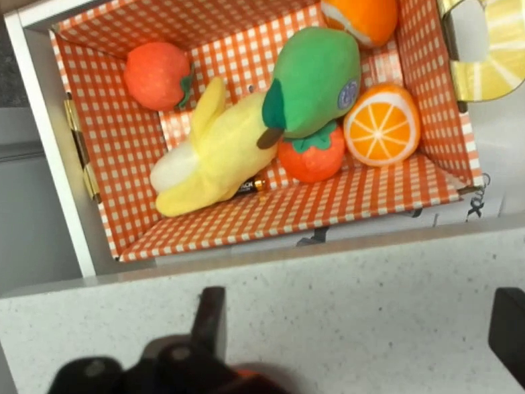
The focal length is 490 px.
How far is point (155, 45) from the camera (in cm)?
39.3
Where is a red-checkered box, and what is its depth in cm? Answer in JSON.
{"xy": [112, 166], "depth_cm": 39.4}
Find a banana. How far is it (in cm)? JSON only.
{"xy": [218, 156], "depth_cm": 38.5}
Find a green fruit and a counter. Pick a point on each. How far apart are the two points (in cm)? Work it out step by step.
Green fruit: at (316, 79), depth ≈ 33.6 cm
Counter: at (380, 266), depth ≈ 26.5 cm
Offset in the image plane ≈ 12.7 cm
Depth offset = 33.6 - 26.5 = 7.1 cm
Total distance = sqrt(offset in the image plane^2 + depth offset^2) = sqrt(12.7^2 + 7.1^2) = 14.5 cm
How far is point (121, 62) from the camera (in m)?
0.414
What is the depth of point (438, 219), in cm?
38.3
